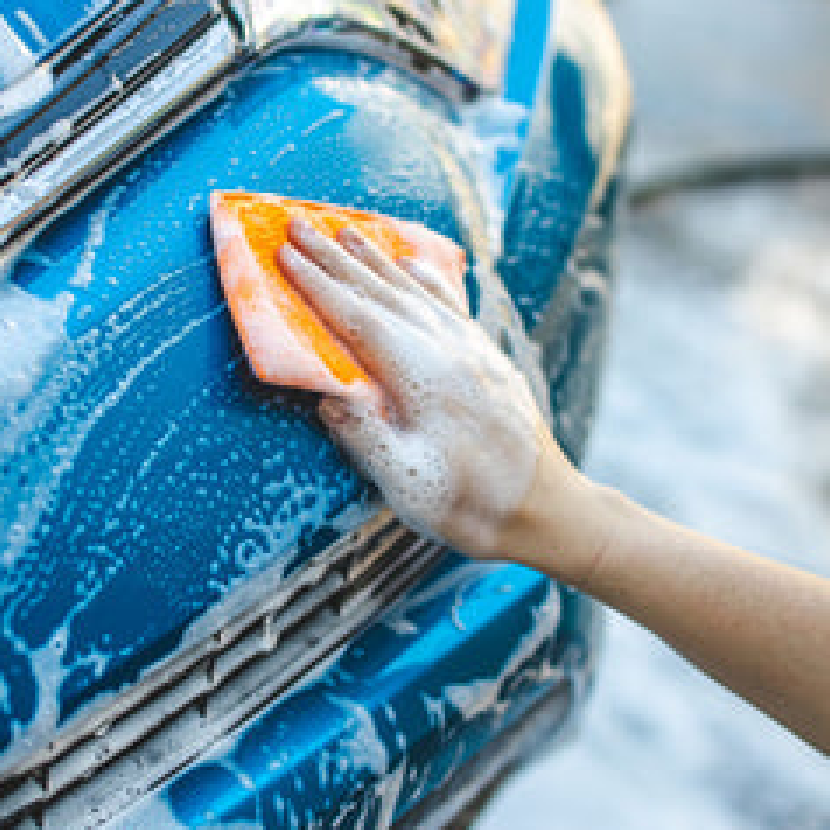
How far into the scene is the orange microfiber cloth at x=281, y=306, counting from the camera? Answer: 40.9in
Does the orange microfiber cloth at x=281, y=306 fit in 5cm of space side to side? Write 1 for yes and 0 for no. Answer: 0
